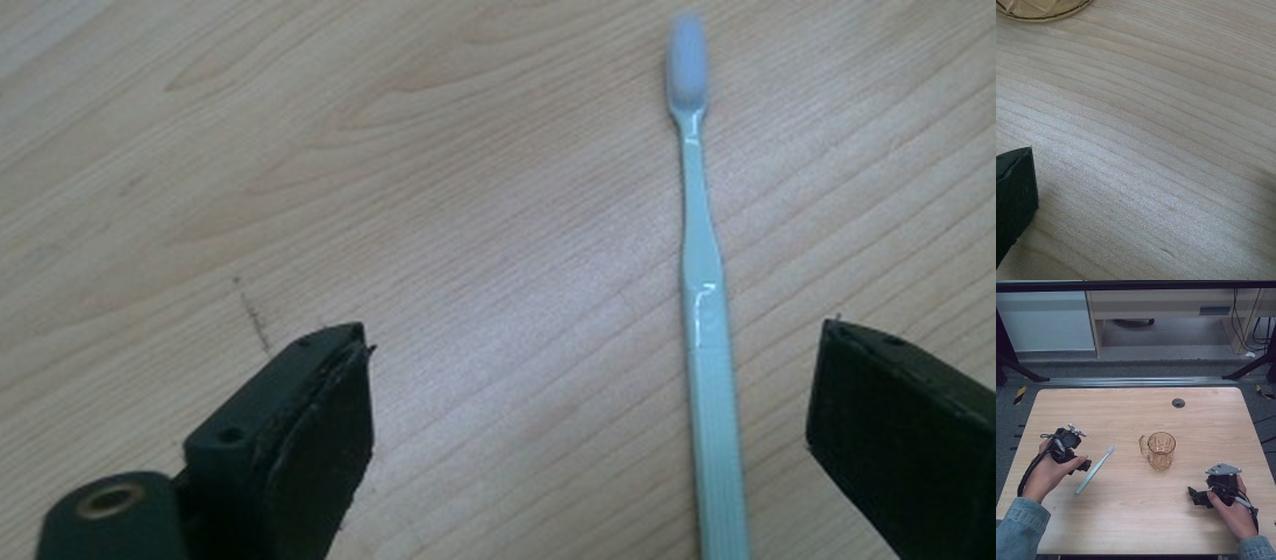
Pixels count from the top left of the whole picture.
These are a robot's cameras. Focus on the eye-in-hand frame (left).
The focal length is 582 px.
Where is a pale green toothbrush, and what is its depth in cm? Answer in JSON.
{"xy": [708, 349], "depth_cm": 16.8}
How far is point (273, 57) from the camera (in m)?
0.209
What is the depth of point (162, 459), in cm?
18.9
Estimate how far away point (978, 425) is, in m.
0.066
